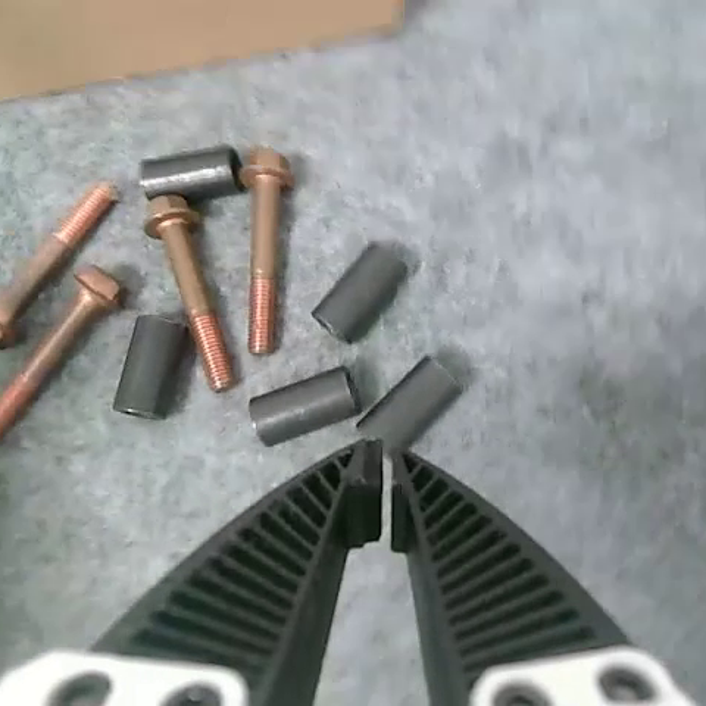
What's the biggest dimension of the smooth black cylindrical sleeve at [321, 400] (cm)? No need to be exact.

4 centimetres

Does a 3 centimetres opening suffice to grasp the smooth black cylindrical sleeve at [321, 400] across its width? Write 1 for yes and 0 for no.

1

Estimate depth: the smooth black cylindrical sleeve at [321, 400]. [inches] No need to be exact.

9 inches

